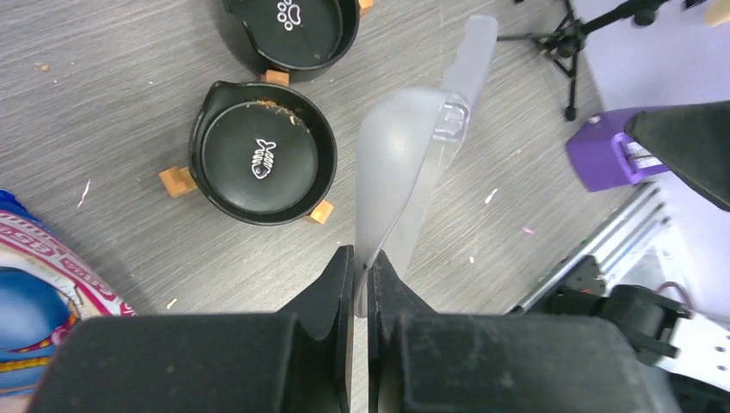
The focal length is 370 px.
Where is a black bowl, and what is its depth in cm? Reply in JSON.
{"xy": [262, 138], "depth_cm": 35.2}
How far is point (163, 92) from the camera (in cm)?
34.0
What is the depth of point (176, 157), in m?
0.344
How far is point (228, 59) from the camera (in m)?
0.363
